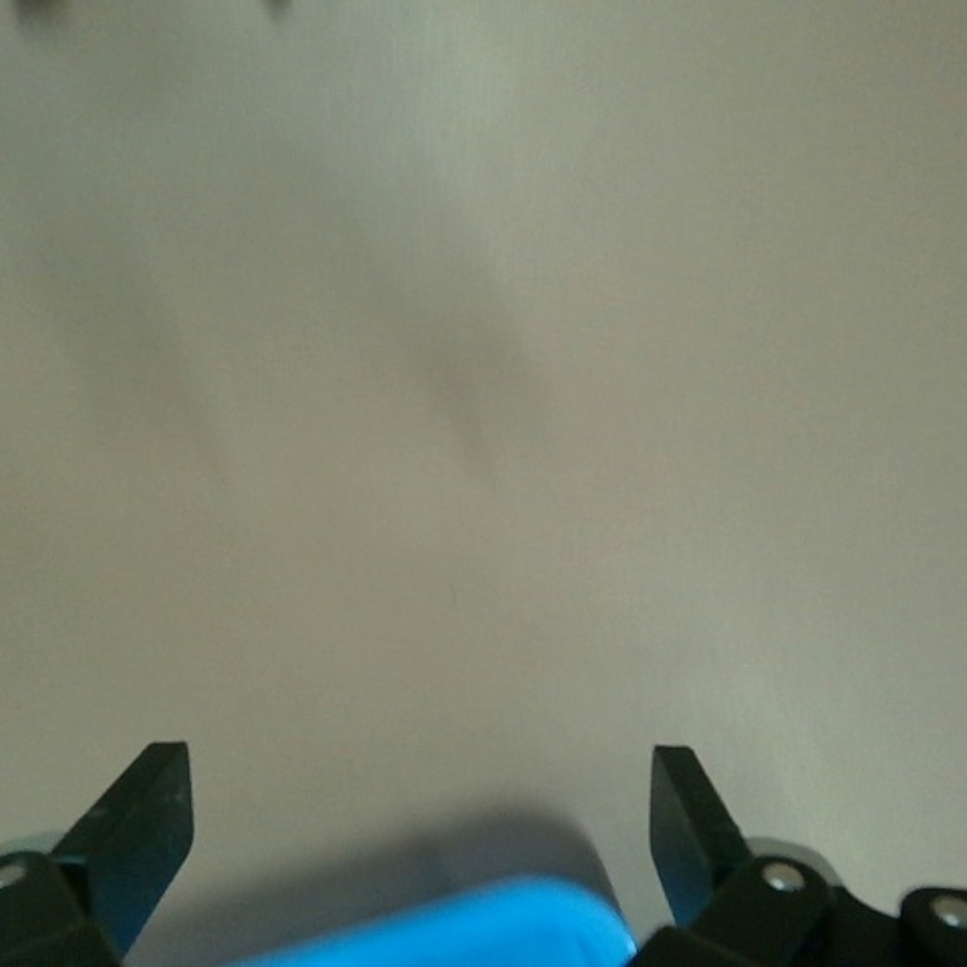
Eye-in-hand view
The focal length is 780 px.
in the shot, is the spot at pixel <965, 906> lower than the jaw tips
yes

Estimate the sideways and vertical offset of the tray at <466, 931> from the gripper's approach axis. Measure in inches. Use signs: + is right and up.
(0.4, -4.1)

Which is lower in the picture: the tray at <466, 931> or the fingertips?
the tray at <466, 931>

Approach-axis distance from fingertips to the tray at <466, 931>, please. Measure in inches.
4.0

